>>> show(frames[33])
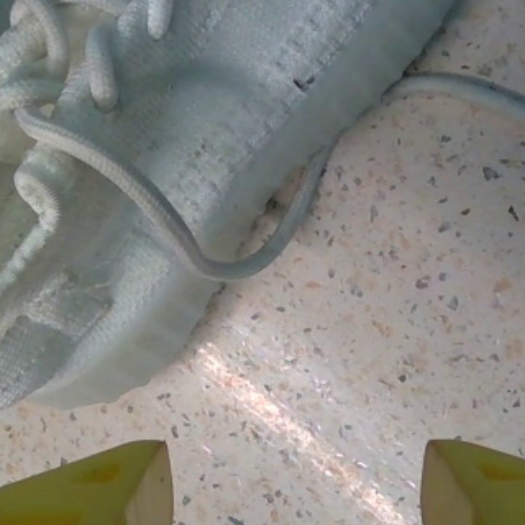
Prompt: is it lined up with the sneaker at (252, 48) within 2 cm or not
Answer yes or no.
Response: no

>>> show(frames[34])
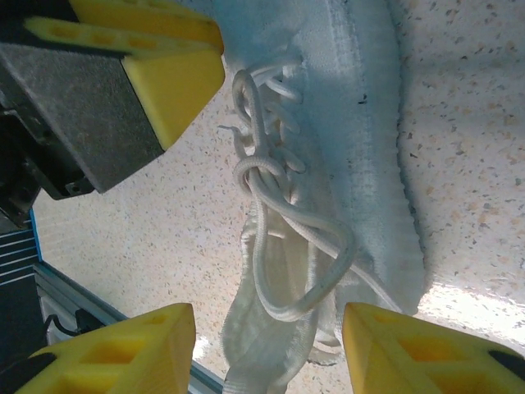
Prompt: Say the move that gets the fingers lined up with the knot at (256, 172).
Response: left 0.5 cm, then up 2.2 cm

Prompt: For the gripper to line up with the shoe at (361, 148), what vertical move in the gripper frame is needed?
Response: up 2.7 cm

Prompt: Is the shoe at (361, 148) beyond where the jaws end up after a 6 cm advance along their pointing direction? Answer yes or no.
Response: yes

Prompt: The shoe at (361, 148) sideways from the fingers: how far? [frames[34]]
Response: right 4.4 cm

